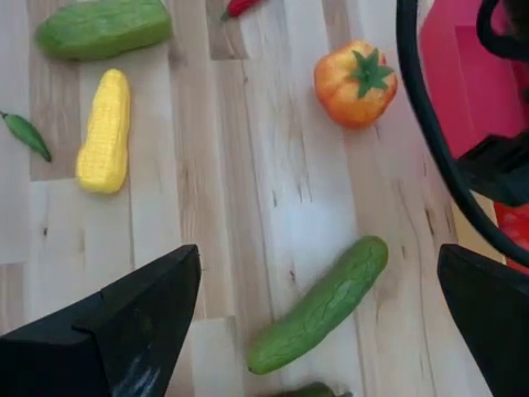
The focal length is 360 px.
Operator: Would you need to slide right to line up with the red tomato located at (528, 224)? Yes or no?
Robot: Yes
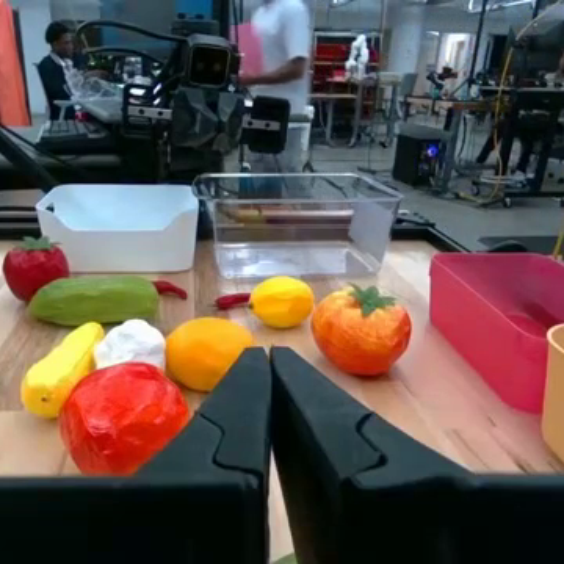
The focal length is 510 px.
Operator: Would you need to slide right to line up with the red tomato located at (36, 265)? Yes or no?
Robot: No
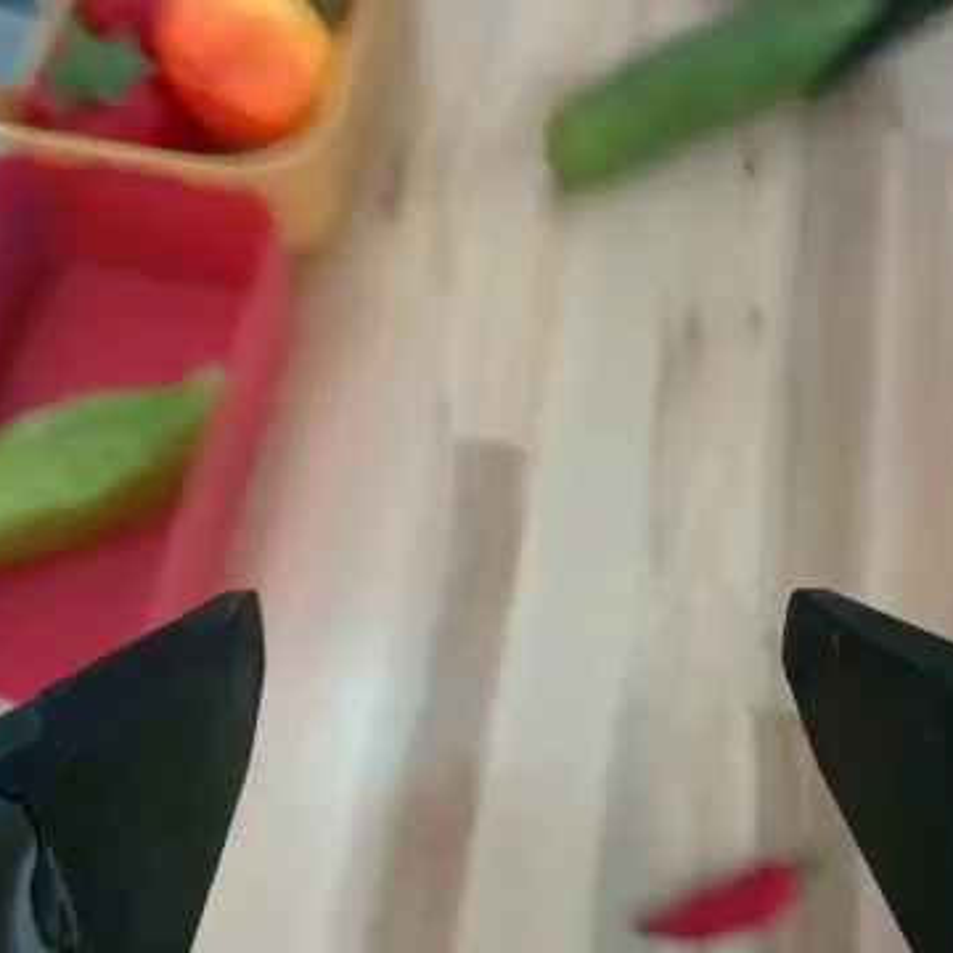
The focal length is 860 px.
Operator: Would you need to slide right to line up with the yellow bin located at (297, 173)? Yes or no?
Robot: No
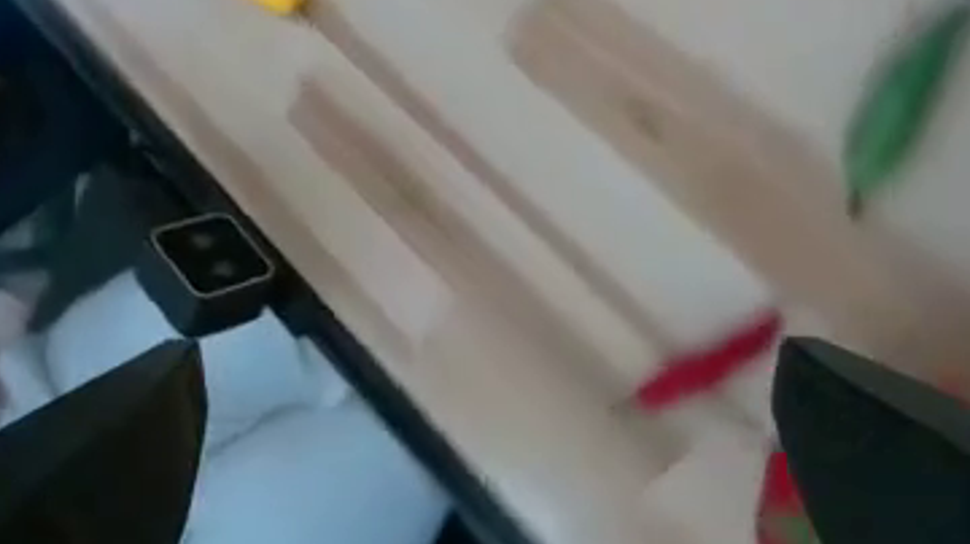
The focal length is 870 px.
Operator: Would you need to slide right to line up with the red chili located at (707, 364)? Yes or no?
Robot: Yes
